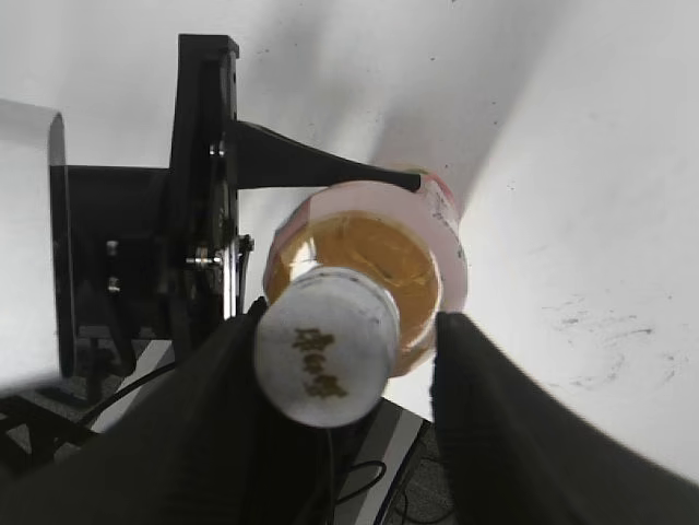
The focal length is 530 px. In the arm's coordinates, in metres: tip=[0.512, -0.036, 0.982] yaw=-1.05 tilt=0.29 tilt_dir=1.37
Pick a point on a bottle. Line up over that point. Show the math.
Bottle: at (367, 261)
Where the gripper would land: (347, 354)
Offset right in the image ≈ 0.000 m
Offset up in the image ≈ 0.015 m
Image right, in the arm's axes = (cos(yaw), sin(yaw)) = (cos(-1.05), sin(-1.05)) = (0.498, -0.867)
Image up, in the arm's axes = (-sin(yaw), cos(yaw)) = (0.867, 0.498)
Move = offset right · image right + offset up · image up = 0.000 · (0.498, -0.867) + 0.015 · (0.867, 0.498) = (0.013, 0.007) m
Target = tip + move = (0.512, -0.036) + (0.013, 0.007) = (0.525, -0.029) m
Distance to move = √(0.013² + 0.007²) = 0.015 m
Lined up already (within 0.02 m)? 0.015 < 0.02, so yes
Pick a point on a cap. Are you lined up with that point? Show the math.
Cap: at (329, 336)
Where the gripper would land: (347, 354)
Offset right in the image ≈ -0.001 m
Offset up in the image ≈ 0.010 m
Image right, in the arm's axes = (cos(yaw), sin(yaw)) = (cos(-1.05), sin(-1.05)) = (0.498, -0.867)
Image up, in the arm's axes = (-sin(yaw), cos(yaw)) = (0.867, 0.498)
Move = offset right · image right + offset up · image up = -0.001 · (0.498, -0.867) + 0.010 · (0.867, 0.498) = (0.008, 0.006) m
Target = tip + move = (0.512, -0.036) + (0.008, 0.006) = (0.520, -0.030) m
Distance to move = √(0.008² + 0.006²) = 0.010 m
Lined up (within 0.02 m)? 0.010 < 0.02, so yes
